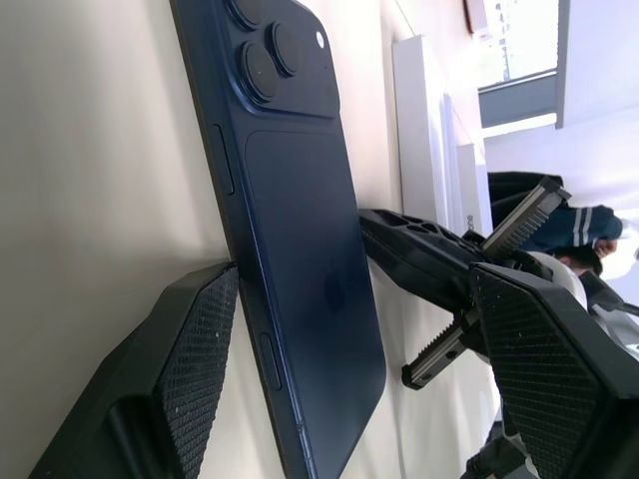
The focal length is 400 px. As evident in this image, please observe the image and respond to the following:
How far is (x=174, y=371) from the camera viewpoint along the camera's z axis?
0.209ft

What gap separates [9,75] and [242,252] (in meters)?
0.06

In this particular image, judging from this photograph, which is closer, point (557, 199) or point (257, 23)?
point (257, 23)

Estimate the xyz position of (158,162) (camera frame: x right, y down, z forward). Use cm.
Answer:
(-3.6, -1.8, 8.5)

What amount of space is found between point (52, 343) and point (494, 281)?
89mm

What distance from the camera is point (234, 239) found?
0.10 metres

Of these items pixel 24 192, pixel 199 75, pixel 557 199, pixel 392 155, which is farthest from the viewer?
pixel 392 155

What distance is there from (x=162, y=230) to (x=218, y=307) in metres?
0.02

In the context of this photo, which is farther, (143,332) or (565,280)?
(565,280)

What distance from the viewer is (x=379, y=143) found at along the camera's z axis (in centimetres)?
21.5

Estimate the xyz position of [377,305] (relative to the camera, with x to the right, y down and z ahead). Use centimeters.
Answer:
(2.7, 3.0, 19.1)

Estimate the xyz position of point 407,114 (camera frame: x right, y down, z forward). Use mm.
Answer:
(53, -81, 243)

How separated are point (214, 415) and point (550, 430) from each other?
0.07 metres

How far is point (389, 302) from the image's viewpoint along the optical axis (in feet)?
0.68

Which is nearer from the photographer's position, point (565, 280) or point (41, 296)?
point (41, 296)

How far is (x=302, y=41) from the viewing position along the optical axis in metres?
0.13

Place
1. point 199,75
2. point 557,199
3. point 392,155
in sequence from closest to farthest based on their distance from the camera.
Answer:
1. point 199,75
2. point 557,199
3. point 392,155

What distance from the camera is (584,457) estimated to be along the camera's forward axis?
62 millimetres

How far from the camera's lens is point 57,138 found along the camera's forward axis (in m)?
0.07

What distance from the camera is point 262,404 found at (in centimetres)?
10.9

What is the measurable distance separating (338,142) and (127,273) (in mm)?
94

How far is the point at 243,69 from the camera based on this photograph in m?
0.10

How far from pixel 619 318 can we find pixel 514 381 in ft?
0.53
